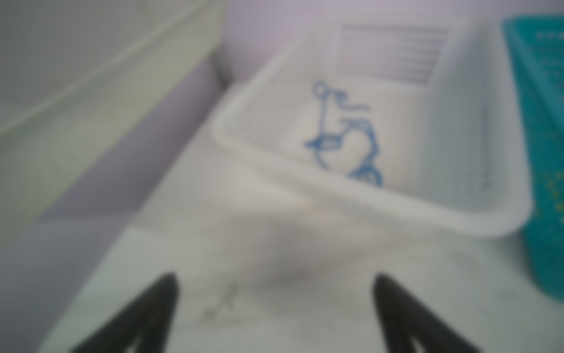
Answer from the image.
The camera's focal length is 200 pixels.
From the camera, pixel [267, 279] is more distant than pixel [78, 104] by 0.093 metres.
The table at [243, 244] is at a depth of 0.242 metres.
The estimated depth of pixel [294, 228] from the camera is 0.245 metres.
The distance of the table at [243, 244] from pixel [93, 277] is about 0.190 metres.
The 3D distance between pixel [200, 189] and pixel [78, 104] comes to 0.192 metres.
